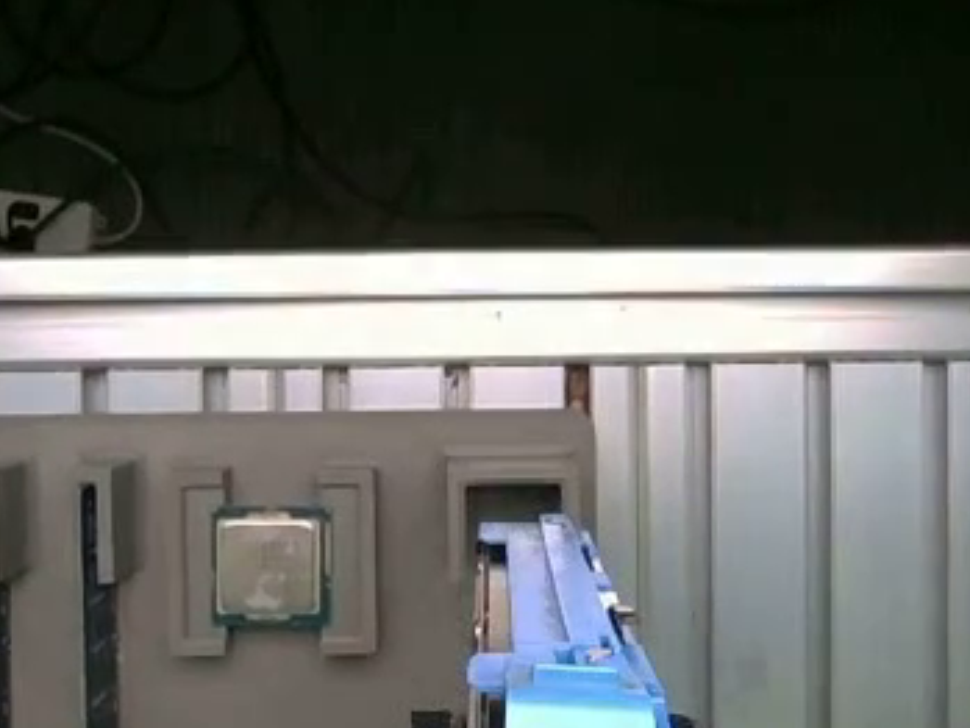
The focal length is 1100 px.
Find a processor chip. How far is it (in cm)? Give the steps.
Location: (268, 546)
Edges: (272, 509), (272, 626)
Span in the image = 626 - 509 = 117 px
Actual span ~ 3.7 cm
Distance = focal length * actual span / span in the image = 1100 * 3.7 / 117 = 34.8 cm
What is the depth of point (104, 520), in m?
0.332
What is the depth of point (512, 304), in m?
0.365
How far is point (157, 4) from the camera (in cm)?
120.2
